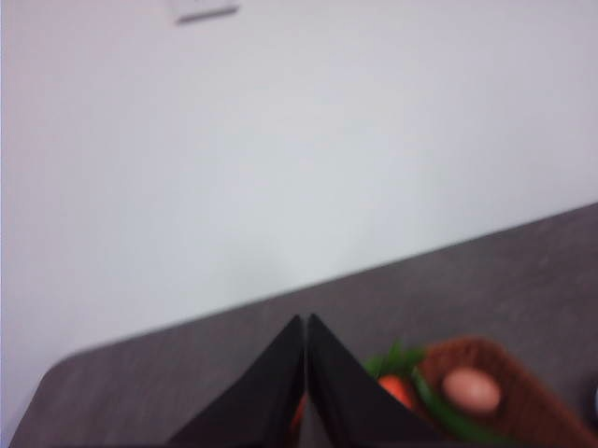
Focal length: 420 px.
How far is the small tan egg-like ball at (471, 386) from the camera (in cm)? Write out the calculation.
Real size: about 4.7 cm
Opposite edges: (471, 368), (471, 413)
Apparent size = 413 - 368 = 45 px
Distance = focal length * real size / apparent size = 420 * 4.7 / 45 = 43.9 cm
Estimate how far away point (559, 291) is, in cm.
65.5
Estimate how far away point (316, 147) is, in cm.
72.0
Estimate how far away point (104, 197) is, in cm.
67.1
